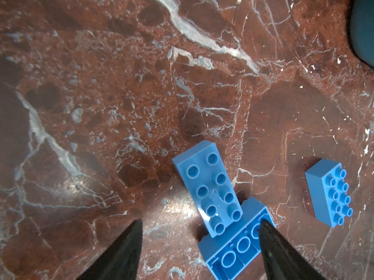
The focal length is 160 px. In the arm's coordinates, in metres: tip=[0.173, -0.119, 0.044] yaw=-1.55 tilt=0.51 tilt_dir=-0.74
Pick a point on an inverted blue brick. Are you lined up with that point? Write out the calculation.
Inverted blue brick: at (235, 244)
Going straight down, the gripper lands at: (181, 200)
Gap right in the picture ≈ 0.039 m
Gap up in the picture ≈ -0.033 m
Picture right, in the arm's axes = (cos(yaw), sin(yaw)) = (cos(-1.55), sin(-1.55)) = (0.021, -1.000)
Picture up, in the arm's axes = (-sin(yaw), cos(yaw)) = (1.000, 0.021)
Move = gap right * picture right + gap up * picture up = 0.039 * (0.021, -1.000) + (-0.033) * (1.000, 0.021) = (-0.032, -0.040) m
Goal = tip + move = (0.173, -0.119) + (-0.032, -0.040) = (0.141, -0.159) m
Length of the move = sqrt((-0.032)^2 + (-0.040)^2) = 0.051 m
Lined up (within 0.02 m)? 0.051 >= 0.02, so no
